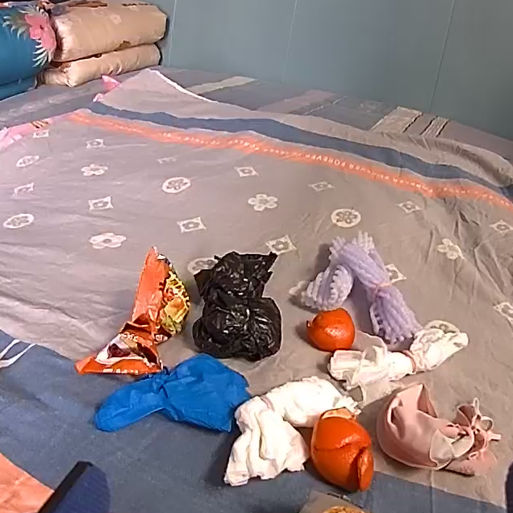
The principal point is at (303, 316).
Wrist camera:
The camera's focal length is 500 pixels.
> Estimate where the orange wrapper is relative to the camera in 3D, returning x, y, z in cm with axes x right, y down, z forward.
(-13.6, -1.7, 45.0)
